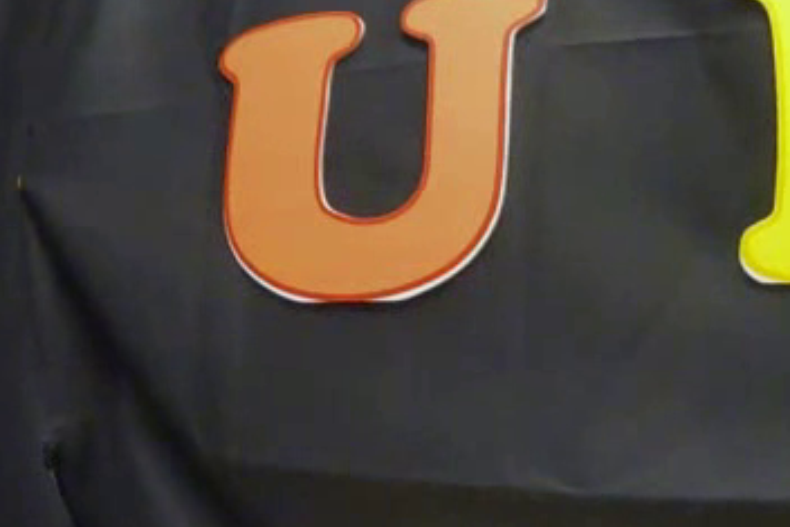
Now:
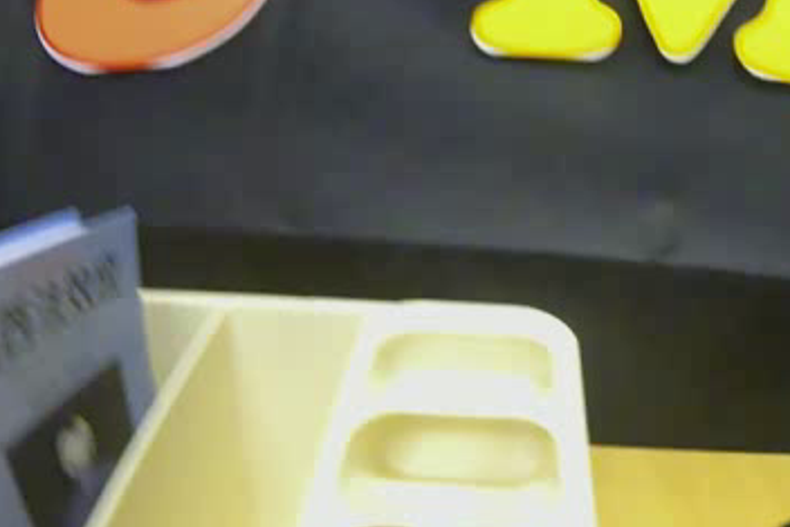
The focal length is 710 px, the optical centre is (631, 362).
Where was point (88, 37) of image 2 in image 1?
[298, 263]
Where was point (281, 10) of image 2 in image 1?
[517, 233]
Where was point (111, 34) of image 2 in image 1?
[324, 262]
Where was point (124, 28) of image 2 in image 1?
[339, 254]
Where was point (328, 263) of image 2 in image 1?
[617, 518]
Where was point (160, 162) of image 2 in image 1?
[410, 412]
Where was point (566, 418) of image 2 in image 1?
out of view
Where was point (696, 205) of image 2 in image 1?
out of view
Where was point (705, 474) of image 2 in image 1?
out of view
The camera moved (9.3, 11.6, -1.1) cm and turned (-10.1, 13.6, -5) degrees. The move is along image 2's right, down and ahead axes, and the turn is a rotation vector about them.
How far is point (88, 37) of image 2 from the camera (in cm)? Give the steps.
Same point in image 1: (298, 263)
Lens distortion: too large to triangulate
Depth by eye ≈ 40.6 cm
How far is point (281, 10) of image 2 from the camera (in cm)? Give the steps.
Same point in image 1: (517, 233)
Lens distortion: too large to triangulate
Depth by eye ≈ 43.1 cm
